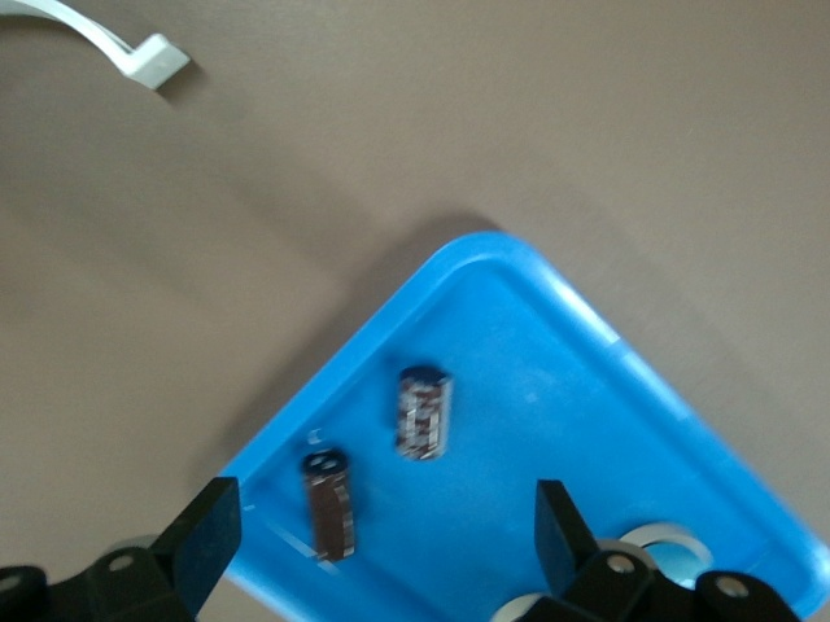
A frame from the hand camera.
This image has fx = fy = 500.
Camera directions only: what left/right, up/down and forward/back move takes the white curved bracket near (157, 58) to the electrolytic capacitor near (424, 389)?
Right 0.124 m, down 0.158 m, forward 0.037 m.
Is the electrolytic capacitor less broad than 0.049 m?
Yes.
